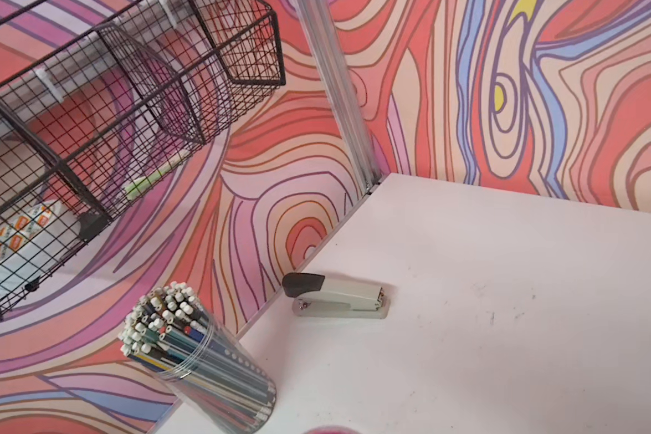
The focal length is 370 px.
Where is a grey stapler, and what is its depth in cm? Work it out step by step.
Location: (324, 295)
Endpoints: (285, 293), (387, 298)
Span in the image = √((387 - 285)² + (298 - 293)²) = 102 px
Actual span ≈ 14.6 cm
Depth = focal length × actual span / span in the image = 370 × 14.6 / 102 = 53.0 cm
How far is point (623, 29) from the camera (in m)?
0.38
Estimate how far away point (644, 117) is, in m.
0.41
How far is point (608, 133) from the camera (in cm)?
44.4
